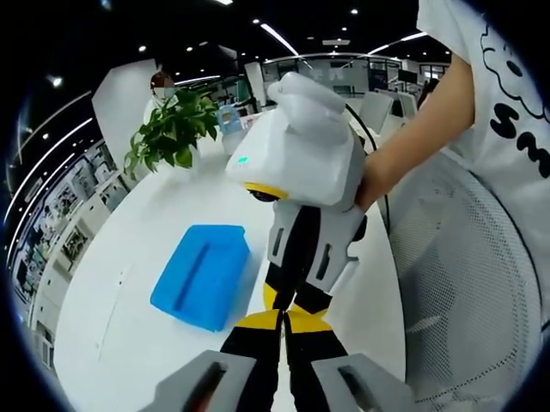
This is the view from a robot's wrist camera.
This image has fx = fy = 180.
**Question:** Quick one: depth of the spot at [396, 166] (inches)? A rough figure will do.
**Answer:** 6

**Question:** Depth to the spot at [209, 189], please. I need it in inches. A rough figure will do.
**Answer:** 20

**Question:** Distance between the spot at [426, 279] and the spot at [209, 189] please
I need it in inches. A rough figure will do.
**Answer:** 22

**Question:** Does the camera see the spot at [251, 254] from a shorter distance than the spot at [418, 339]?
**Answer:** No

**Question:** How far does the spot at [426, 279] lie from the point of view of this shot (inches)? A rough figure will do.
**Answer:** 8

